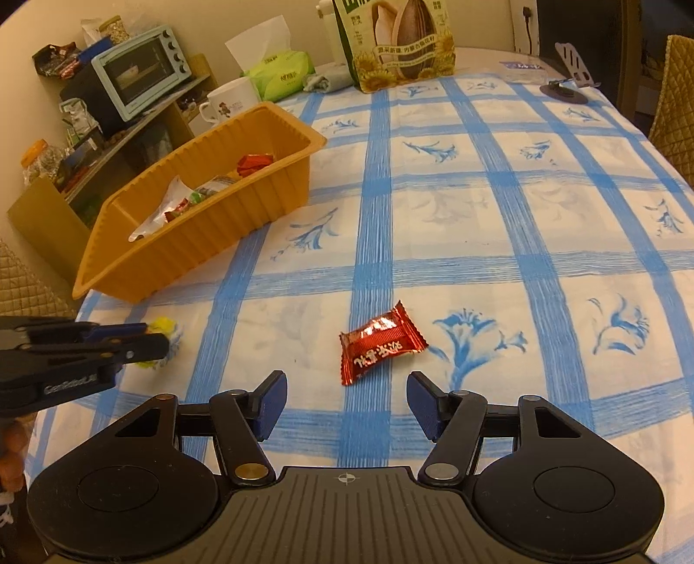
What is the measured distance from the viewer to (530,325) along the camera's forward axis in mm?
180

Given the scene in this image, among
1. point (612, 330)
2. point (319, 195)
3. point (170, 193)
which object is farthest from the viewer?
point (170, 193)

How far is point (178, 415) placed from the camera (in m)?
0.08

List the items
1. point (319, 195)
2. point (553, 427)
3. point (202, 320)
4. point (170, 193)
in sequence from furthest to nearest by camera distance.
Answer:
point (170, 193) → point (319, 195) → point (202, 320) → point (553, 427)

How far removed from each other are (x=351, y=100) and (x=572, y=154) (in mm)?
352

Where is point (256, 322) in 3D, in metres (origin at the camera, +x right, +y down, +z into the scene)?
(-0.067, 0.016, 0.234)

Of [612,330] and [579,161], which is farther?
[579,161]

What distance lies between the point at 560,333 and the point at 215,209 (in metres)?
0.27

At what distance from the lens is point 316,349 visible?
0.21 metres

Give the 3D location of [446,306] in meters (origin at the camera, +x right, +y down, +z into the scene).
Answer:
(0.065, 0.004, 0.204)

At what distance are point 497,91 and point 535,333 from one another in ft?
1.41

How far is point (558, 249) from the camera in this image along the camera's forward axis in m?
0.21

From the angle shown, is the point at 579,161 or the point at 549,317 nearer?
the point at 549,317

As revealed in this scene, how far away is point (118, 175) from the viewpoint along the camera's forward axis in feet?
3.47

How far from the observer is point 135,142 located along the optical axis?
1.00 m

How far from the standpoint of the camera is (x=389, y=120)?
38.1cm

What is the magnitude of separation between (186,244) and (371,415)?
0.21 m

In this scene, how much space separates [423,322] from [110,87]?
1.20m

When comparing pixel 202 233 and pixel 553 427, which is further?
pixel 202 233

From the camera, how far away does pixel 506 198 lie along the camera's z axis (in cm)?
24.9

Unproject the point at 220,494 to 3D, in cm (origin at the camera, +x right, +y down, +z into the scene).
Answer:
(-2.4, 3.7, 5.0)

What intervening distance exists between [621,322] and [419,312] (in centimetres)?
14.6

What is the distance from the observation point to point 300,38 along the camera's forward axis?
0.93 meters
